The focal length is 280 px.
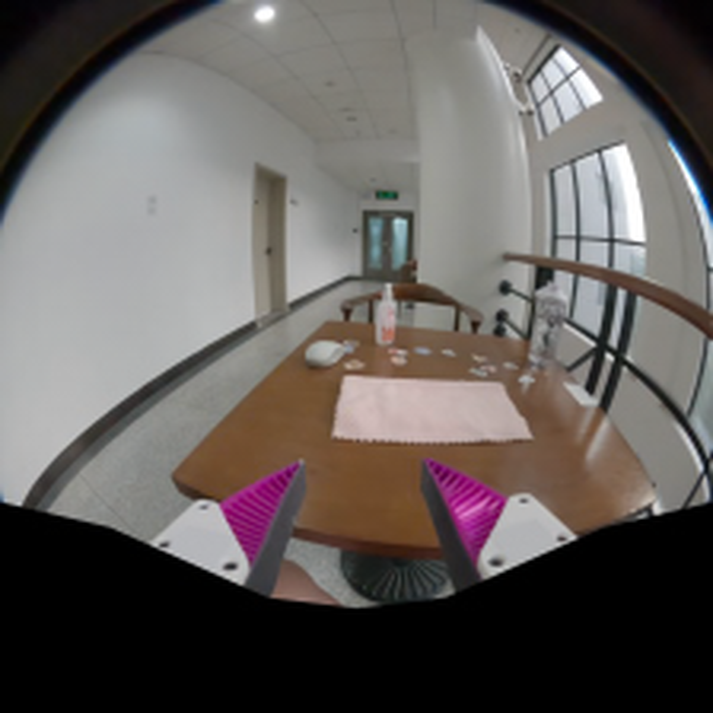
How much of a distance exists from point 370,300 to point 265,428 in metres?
1.146

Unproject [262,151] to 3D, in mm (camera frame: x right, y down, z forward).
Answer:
(-1204, -2606, 2669)

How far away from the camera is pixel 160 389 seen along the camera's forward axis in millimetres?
1814

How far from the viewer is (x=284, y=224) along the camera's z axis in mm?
3726

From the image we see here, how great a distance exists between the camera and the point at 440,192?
159.7 cm

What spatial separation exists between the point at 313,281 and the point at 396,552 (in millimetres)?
5401

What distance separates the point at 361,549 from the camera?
0.720ft

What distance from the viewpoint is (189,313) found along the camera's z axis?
215.2 centimetres

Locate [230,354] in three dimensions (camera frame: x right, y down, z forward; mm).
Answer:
(-1292, -8, 2653)

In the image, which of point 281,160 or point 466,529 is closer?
point 466,529

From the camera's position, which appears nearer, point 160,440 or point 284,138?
point 160,440

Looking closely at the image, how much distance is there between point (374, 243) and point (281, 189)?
13.915 feet

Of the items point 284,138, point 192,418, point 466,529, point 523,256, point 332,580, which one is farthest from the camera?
point 284,138

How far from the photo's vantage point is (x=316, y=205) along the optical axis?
4822mm

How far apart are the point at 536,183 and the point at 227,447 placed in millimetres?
7492

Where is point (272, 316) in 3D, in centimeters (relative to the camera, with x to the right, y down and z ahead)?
(-125.3, -57.6, 396.2)

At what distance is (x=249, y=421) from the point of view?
390 millimetres

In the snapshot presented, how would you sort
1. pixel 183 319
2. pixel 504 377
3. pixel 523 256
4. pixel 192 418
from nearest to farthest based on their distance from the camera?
pixel 504 377, pixel 523 256, pixel 192 418, pixel 183 319

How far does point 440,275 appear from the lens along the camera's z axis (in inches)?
69.87

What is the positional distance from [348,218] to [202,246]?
5951mm

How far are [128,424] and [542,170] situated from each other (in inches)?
330.68

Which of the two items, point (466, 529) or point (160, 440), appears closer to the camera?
point (466, 529)

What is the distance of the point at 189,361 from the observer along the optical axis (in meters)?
2.198
